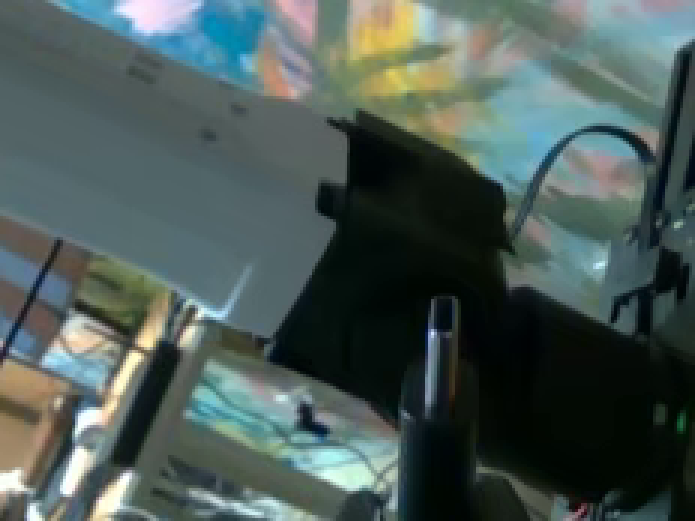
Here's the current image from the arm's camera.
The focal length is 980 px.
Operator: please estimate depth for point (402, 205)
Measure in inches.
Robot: 11.4in
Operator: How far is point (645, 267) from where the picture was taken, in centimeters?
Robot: 37.9cm
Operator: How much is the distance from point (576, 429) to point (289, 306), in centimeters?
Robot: 10.7cm
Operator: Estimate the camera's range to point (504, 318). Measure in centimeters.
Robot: 30.6cm
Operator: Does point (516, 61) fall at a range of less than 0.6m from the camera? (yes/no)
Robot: no
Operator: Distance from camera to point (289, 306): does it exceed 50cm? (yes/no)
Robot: no
